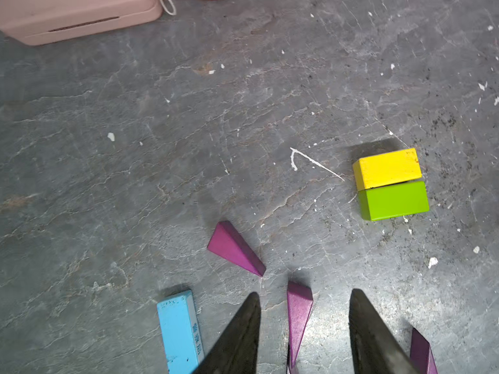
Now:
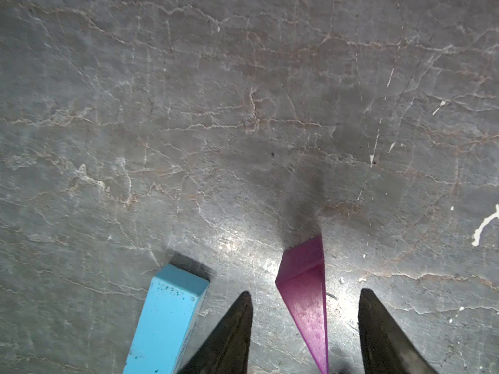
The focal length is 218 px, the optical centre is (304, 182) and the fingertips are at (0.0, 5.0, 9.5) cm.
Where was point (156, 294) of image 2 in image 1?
[163, 312]
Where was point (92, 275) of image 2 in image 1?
[127, 342]
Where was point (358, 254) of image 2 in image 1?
[251, 215]
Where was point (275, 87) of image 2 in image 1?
[167, 176]
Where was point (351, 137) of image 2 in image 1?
[212, 170]
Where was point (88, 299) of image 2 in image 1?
[132, 360]
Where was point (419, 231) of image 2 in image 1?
[269, 183]
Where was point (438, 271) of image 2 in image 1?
[291, 193]
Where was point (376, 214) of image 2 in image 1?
[245, 191]
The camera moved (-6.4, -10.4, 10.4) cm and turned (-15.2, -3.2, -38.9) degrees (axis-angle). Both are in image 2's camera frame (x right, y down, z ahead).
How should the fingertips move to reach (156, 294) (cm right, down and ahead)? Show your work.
Match in image 1: (163, 312)
Lens distortion: small
Without the rotation = (163, 312) rotated by (15.2, 3.2, 38.9) degrees = (159, 145)
Shift in y = 145 - 294 = -149 px
Pixels from centre = 145 - 182 = -37 px
Depth = (focal length * move down - pixels from centre * move ahead) / shift = (218 * (-10.4) - (-37) * 10.4) / (-149) = (-2267.2 - (-384.8)) / (-149) = -1882.4 / (-149) = 12.6 cm
Right of the camera ~ -8.6 cm
Down from the camera ~ 6.1 cm
Offset = (right, down, depth) - fingertips = (-8.6, 6.1, 12.6) - (0.0, 5.0, 9.5) = (-8.6, 1.1, 3.1) cm
Between the fingers? no
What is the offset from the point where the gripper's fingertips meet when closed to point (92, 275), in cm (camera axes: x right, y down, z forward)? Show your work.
Match in image 1: (127, 342)
Lens distortion: small
Without the rotation = (127, 342) rotated by (15.2, 3.2, 38.9) degrees = (121, 146)
Shift in y = 146 - 275 = -129 px
Pixels from centre = 146 - 182 = -36 px
Depth = (focal length * move down - pixels from centre * move ahead) / shift = (218 * (-10.4) - (-36) * 10.4) / (-129) = (-2267.2 - (-374.4)) / (-129) = -1892.8 / (-129) = 14.7 cm
Right of the camera ~ -14.3 cm
Down from the camera ~ 5.9 cm
Offset = (right, down, depth) - fingertips = (-14.3, 5.9, 14.7) - (0.0, 5.0, 9.5) = (-14.3, 0.9, 5.2) cm
Between the fingers? no
